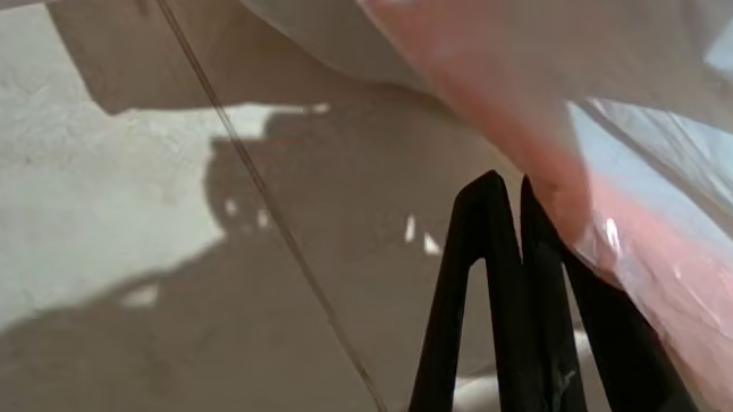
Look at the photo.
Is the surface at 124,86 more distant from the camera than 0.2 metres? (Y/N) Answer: Y.
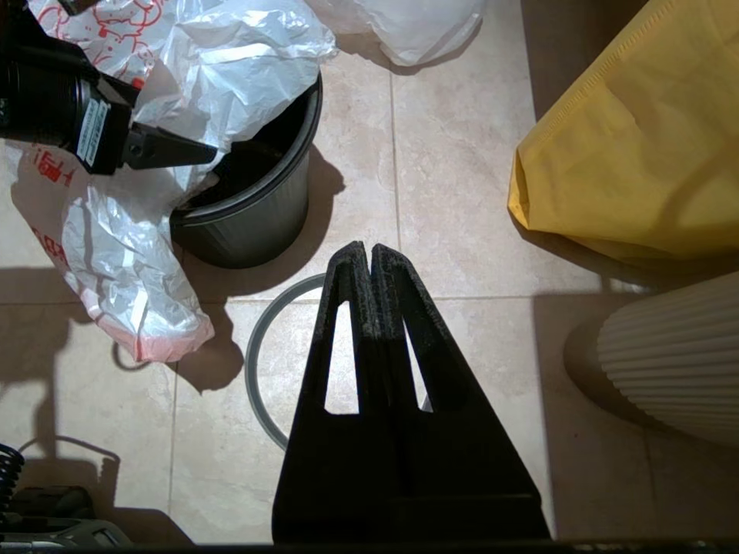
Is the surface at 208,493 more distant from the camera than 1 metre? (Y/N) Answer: N.
